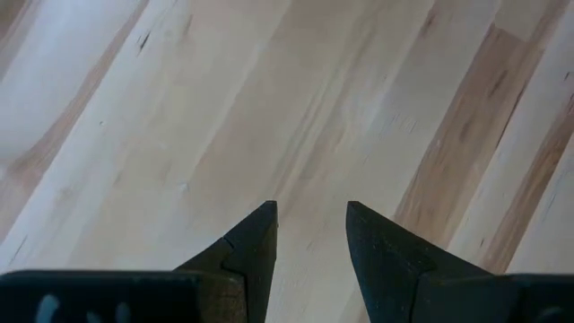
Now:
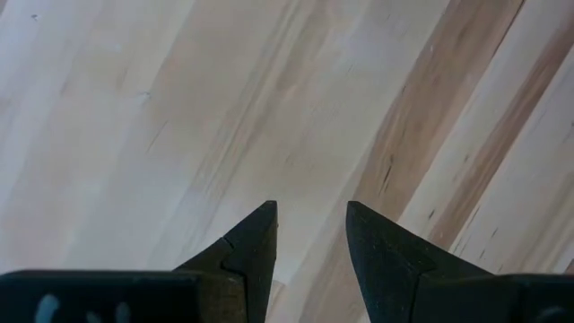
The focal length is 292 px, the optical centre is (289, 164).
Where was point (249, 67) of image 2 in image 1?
[276, 160]
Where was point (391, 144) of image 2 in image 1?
[407, 228]
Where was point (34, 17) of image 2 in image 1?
[101, 123]
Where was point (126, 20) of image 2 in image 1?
[173, 123]
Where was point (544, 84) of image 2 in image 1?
[550, 171]
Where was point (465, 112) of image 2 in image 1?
[476, 197]
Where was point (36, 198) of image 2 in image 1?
hidden
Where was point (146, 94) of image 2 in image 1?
[186, 184]
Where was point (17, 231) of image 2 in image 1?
hidden
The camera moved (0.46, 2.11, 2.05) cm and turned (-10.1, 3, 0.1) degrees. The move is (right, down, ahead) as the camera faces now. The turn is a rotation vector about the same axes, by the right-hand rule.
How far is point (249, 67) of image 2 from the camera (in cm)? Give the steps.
In image 1: (276, 160)
Lens distortion: small
Without the rotation = (276, 160) rotated by (10.1, -3, -0.1) degrees = (260, 108)
Parallax in y = 108 − 67 = 41 px
Pixels from centre = 108 − 164 = -56 px
Depth = (focal length × move down − pixels from centre × move ahead) ÷ parallax = (292 × 2.11 − (-56) × 2.05) ÷ 41 = (616.12 − (-114.8)) ÷ 41 = 730.92 ÷ 41 = 17.8 cm
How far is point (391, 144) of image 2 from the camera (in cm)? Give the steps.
In image 1: (407, 228)
Lens distortion: small
Without the rotation = (407, 228) rotated by (10.1, -3, -0.1) degrees = (387, 175)
Parallax in y = 175 − 144 = 31 px
Pixels from centre = 175 − 164 = 11 px
Depth = (focal length × move down − pixels from centre × move ahead) ÷ parallax = (292 × 2.11 − 11 × 2.05) ÷ 31 = (616.12 − 22.55) ÷ 31 = 593.57 ÷ 31 = 19.1 cm
